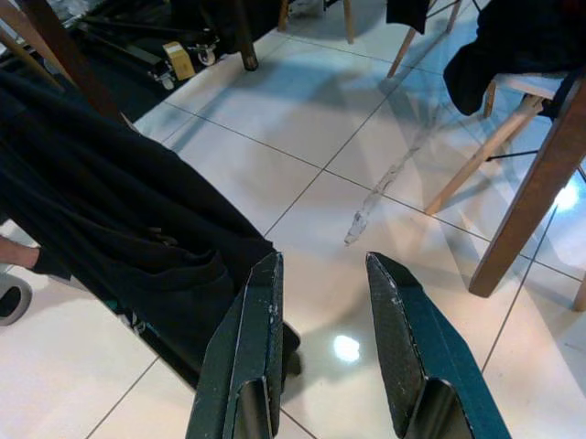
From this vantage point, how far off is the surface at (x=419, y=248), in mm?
876 mm
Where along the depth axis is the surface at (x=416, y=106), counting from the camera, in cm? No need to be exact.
117 cm
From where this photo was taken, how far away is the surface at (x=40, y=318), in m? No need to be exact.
0.92 m
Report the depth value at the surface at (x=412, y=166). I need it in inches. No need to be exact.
40 in
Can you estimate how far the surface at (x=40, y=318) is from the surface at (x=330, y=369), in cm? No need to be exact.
72 cm
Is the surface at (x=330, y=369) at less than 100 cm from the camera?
yes
